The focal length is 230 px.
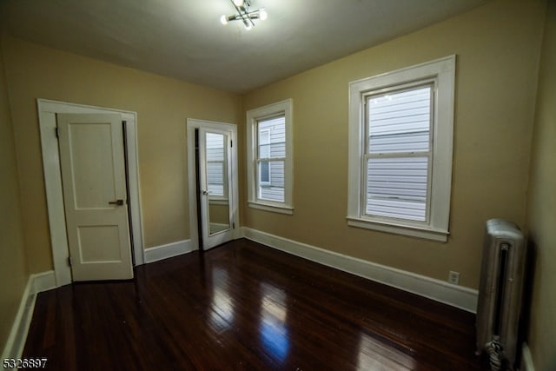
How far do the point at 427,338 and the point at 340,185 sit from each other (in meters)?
1.69

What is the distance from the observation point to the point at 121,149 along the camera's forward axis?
2703 mm

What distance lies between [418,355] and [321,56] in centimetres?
303

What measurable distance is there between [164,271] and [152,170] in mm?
1402

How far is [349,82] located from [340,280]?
7.76 feet

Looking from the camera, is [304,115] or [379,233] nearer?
[379,233]

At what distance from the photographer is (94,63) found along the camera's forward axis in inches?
107

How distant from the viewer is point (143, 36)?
226 centimetres

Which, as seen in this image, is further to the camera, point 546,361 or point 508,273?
point 508,273

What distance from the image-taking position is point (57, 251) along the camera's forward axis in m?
2.60

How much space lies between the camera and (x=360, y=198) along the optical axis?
2771 millimetres

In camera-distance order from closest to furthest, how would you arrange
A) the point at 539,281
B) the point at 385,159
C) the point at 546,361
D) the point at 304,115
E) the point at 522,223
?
1. the point at 546,361
2. the point at 539,281
3. the point at 522,223
4. the point at 385,159
5. the point at 304,115

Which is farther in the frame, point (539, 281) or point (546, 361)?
point (539, 281)

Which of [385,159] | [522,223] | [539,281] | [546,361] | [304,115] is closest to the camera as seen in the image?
[546,361]

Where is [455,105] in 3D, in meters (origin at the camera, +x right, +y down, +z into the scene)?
(1.61, -0.73, 2.06)

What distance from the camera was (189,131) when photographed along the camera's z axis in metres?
3.55

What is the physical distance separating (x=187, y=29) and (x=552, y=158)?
2.88 m

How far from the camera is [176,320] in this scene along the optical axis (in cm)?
200

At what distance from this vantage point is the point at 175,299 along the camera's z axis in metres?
2.32

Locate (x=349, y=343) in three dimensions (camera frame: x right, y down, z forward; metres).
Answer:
(0.54, 1.20, 1.72)

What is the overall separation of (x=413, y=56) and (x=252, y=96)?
2510mm

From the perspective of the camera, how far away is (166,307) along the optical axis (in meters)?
2.19

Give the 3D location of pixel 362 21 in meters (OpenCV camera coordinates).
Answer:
(0.78, -1.50, 2.08)
